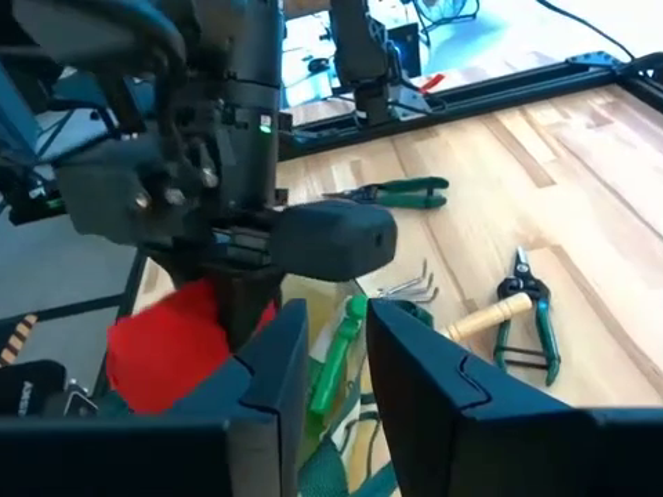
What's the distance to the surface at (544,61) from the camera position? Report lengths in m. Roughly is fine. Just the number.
0.77
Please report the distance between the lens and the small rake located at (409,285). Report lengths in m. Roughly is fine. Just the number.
0.49
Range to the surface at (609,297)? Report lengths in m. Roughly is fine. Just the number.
0.44
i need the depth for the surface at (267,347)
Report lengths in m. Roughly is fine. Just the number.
0.08
